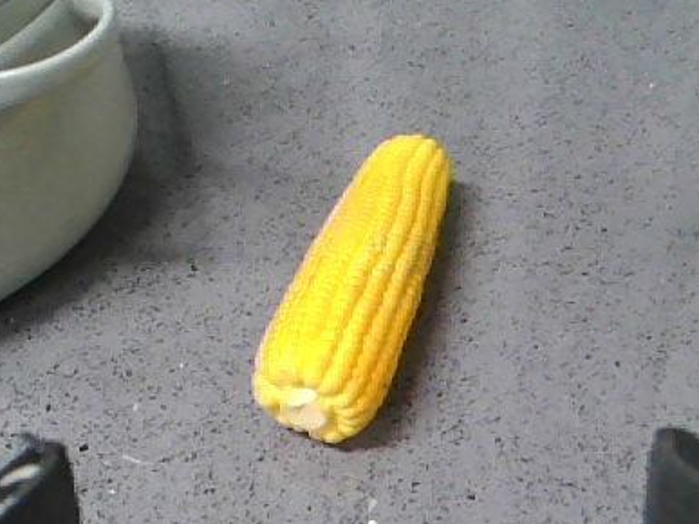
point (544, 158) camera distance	44.8 cm
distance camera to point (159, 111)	49.9 cm
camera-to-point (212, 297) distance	39.3 cm
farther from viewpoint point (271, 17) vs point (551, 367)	point (271, 17)
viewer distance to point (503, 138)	46.1 cm
